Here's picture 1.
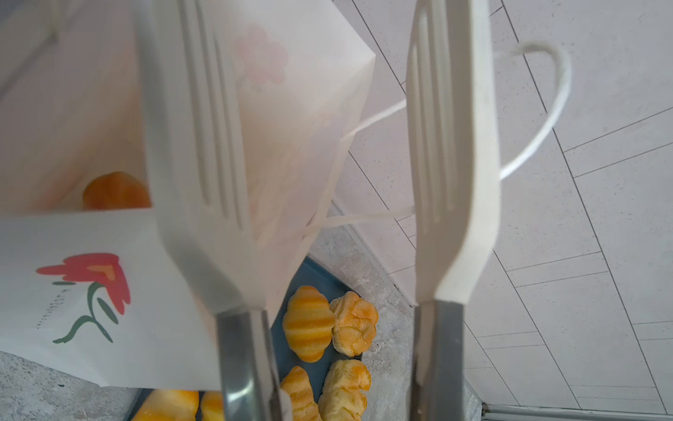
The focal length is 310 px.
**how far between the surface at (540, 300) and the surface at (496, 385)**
Just about 29.4 centimetres.

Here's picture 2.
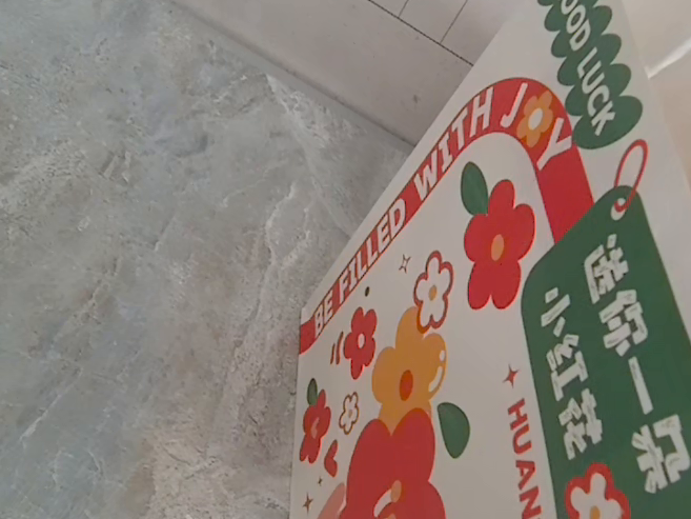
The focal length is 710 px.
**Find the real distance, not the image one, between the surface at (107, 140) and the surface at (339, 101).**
~21.7 centimetres

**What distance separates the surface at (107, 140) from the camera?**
45.1 centimetres.

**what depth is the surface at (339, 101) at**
Its depth is about 60.5 centimetres.

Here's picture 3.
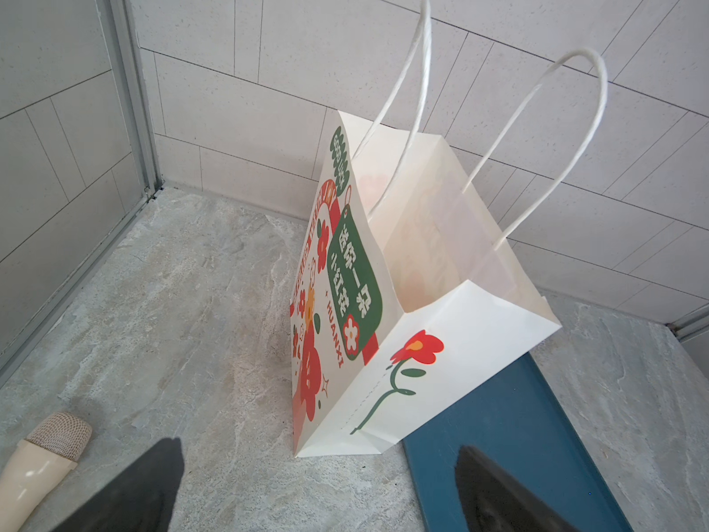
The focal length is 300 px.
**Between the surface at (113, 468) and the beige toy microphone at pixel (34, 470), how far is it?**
Straight line: 6.4 centimetres.

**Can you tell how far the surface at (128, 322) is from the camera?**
I'd say 36.8 centimetres.

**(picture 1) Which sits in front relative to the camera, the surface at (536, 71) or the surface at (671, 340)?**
Should be the surface at (536, 71).

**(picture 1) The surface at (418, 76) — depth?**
The camera is 8.8 centimetres from the surface at (418, 76).

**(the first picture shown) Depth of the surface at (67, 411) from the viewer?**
24.3 centimetres or so.

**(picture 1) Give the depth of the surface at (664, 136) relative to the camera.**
Somewhere near 33.5 centimetres.

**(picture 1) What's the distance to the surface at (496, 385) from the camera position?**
It's roughly 67.8 centimetres from the lens.

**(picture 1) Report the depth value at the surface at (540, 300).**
The camera is 51.0 centimetres from the surface at (540, 300).

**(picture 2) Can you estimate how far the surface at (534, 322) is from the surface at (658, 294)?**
Around 4.8 centimetres, point to point.

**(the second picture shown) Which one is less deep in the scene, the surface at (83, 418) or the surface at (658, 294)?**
Should be the surface at (658, 294).

